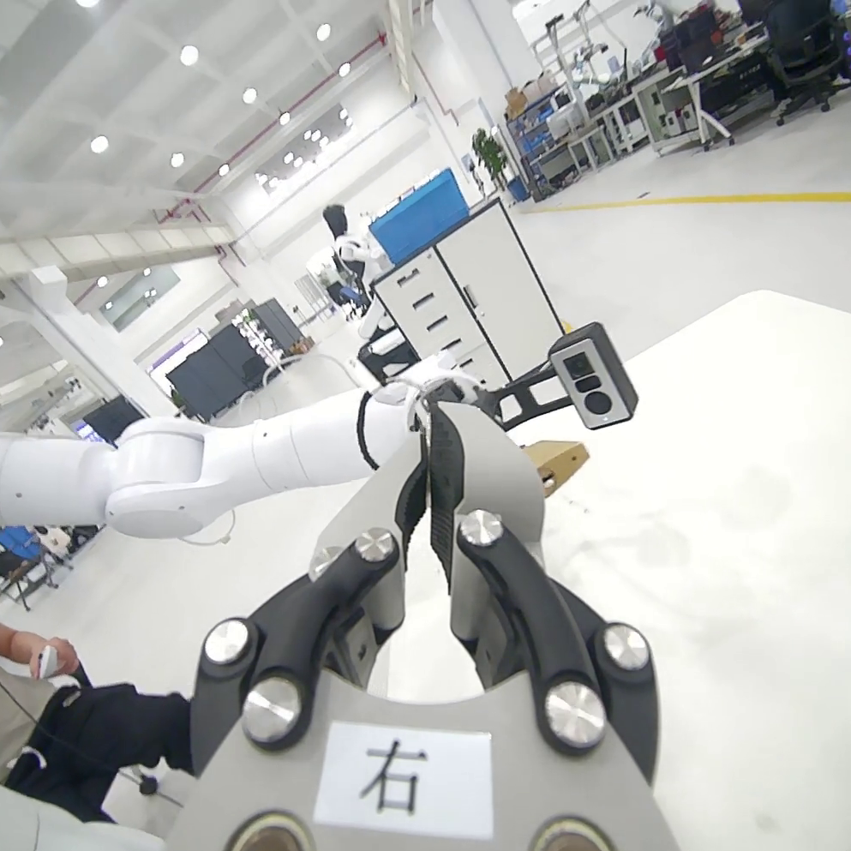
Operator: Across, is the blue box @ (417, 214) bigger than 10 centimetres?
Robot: Yes
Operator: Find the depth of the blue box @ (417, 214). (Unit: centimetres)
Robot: 188.4 centimetres
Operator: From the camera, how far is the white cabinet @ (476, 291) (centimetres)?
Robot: 199.6 centimetres
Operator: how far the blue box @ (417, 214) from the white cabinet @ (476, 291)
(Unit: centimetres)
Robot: 45.3 centimetres
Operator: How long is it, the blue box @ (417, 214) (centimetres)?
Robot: 44.7 centimetres
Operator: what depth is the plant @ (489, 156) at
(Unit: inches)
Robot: 223.8 inches
